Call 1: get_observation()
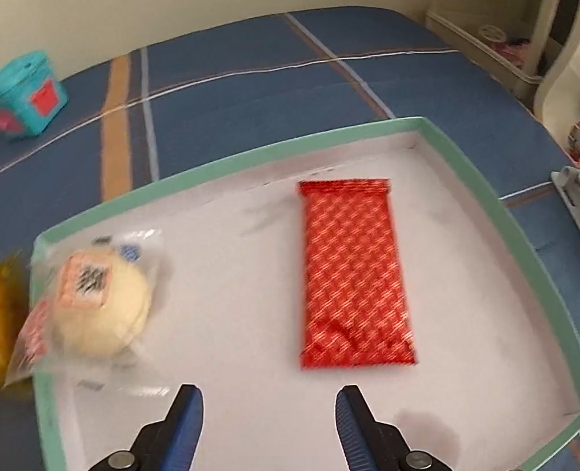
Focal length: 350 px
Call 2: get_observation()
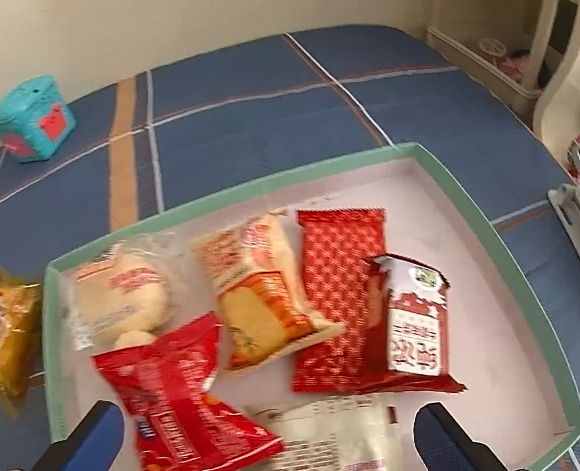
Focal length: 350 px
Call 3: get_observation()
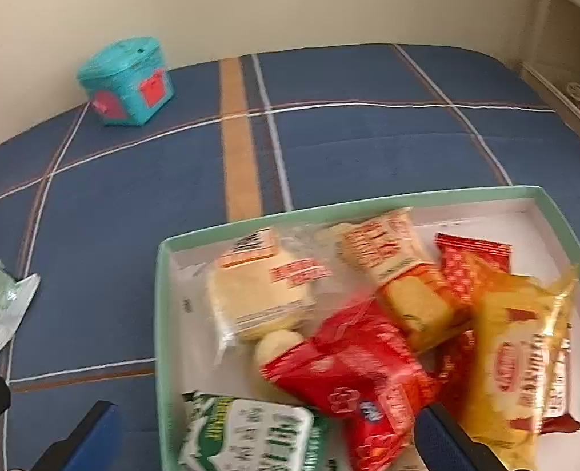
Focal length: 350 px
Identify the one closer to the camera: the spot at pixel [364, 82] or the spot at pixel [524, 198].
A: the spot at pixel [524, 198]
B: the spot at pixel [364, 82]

A

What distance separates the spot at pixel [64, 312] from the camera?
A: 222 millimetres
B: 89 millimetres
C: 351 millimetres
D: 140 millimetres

A

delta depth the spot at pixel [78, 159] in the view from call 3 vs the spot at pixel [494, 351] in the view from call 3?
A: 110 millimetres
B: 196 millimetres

B

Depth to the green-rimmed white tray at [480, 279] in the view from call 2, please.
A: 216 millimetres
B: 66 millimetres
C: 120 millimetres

A

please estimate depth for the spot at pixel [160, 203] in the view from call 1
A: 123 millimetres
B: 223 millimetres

B

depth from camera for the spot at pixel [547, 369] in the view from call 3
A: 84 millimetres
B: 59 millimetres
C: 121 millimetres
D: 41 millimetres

C

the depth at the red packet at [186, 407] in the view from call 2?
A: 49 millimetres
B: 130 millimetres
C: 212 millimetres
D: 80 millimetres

B

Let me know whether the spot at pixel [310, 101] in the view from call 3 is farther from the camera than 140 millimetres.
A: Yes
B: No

A

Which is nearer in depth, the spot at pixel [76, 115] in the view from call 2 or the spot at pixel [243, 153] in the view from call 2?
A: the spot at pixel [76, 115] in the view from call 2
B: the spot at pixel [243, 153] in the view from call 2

B

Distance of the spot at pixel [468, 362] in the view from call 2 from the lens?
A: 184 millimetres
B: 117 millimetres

A

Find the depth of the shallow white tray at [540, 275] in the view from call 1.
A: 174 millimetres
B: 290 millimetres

A

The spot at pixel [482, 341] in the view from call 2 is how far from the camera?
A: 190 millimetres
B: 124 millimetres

A

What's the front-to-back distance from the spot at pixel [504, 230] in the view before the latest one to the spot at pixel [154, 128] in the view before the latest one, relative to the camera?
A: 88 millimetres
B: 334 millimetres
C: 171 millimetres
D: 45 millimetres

A

